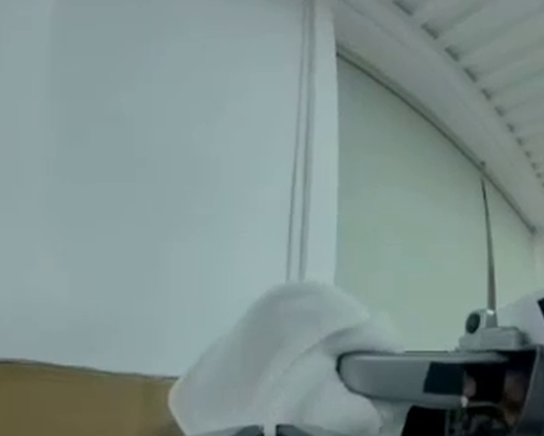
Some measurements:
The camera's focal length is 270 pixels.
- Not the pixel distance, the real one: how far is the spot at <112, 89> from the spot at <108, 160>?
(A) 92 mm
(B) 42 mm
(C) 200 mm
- (C)
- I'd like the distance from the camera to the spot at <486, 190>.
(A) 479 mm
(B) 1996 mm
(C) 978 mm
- (B)
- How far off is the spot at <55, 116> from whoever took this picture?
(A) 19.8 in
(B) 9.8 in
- (A)
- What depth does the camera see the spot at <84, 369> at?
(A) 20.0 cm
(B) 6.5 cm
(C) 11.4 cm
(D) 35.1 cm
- (D)
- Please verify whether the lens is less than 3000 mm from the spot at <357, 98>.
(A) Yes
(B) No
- (A)
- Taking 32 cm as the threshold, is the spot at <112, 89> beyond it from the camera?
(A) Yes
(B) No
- (A)
